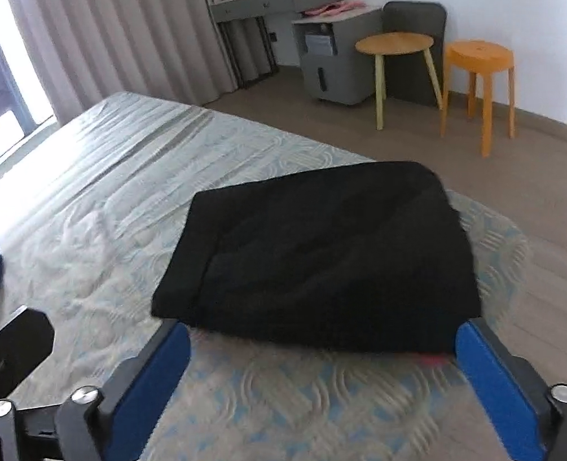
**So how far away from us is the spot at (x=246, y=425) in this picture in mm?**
257 millimetres

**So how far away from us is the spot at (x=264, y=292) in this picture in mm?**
310 millimetres

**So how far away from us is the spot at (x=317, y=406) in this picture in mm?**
255 millimetres

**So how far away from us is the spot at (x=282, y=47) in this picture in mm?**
2590 millimetres

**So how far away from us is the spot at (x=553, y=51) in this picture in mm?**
1078 millimetres

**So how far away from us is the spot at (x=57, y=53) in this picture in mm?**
1672 millimetres

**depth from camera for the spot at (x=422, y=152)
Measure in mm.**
1452 millimetres

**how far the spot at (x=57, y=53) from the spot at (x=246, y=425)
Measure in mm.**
2392 millimetres

